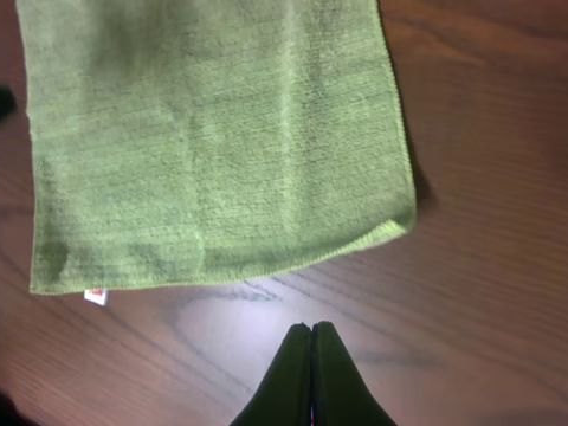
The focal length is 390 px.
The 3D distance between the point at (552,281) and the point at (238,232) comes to 19.9 centimeters.
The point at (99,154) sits 31.4 centimeters from the camera.
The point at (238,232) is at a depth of 27.7 centimeters.
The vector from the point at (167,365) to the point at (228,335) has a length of 6.4 centimeters.
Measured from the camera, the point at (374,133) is 23.6 centimeters away.
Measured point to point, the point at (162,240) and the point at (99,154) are 8.8 centimeters apart.
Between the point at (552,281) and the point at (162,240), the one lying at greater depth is the point at (162,240).
